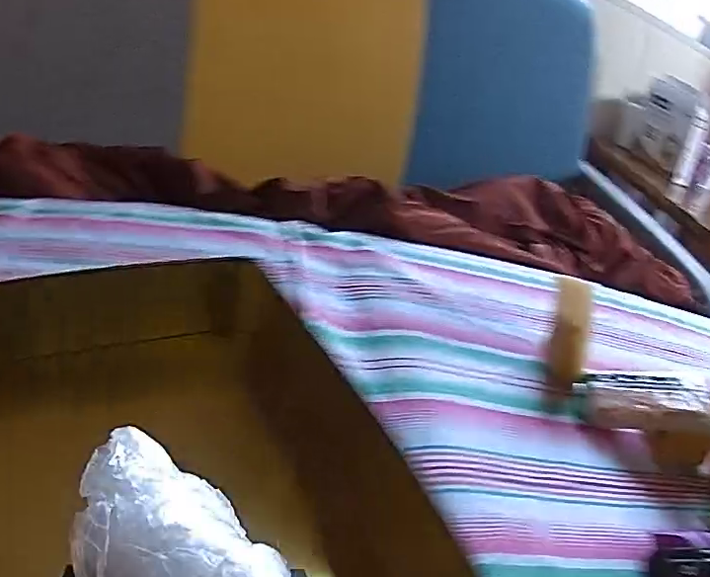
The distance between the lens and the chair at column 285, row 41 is 94.7 centimetres.
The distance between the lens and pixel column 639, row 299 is 64.0 centimetres.
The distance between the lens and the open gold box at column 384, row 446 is 24.7 centimetres.
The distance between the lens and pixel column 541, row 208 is 77.3 centimetres.
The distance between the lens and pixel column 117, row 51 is 88.8 centimetres.
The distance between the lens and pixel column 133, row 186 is 57.8 centimetres.
